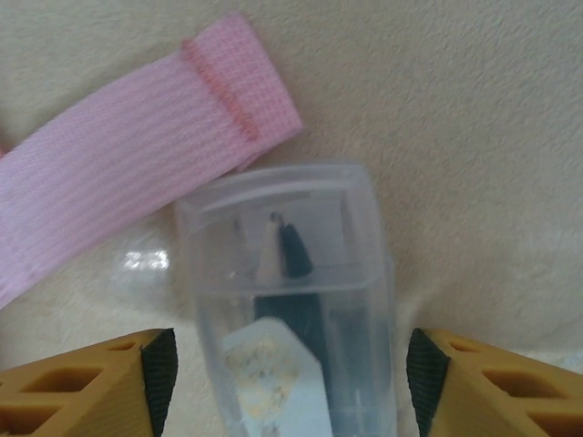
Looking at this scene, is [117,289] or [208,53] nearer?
[208,53]

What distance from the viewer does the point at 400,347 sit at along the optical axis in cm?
9.9

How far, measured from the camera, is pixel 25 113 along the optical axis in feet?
0.269

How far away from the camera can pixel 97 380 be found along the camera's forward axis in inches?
2.58

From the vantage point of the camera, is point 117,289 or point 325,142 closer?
point 325,142

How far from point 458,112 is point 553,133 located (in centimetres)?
1.9

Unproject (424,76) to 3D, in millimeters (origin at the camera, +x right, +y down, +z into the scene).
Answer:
(26, -27, 70)

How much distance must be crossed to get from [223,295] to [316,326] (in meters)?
0.023

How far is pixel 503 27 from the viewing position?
6.5cm

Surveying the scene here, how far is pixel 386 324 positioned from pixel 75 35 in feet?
0.316

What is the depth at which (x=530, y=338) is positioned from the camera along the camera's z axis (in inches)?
3.64

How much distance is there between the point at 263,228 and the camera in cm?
8.3

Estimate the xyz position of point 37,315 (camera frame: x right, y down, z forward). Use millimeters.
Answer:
(-78, 31, 110)

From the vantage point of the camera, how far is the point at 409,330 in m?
0.096

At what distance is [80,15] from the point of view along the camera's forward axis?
0.072 metres

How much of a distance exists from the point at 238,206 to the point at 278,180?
0.036 ft

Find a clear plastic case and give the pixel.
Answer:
(291,272)
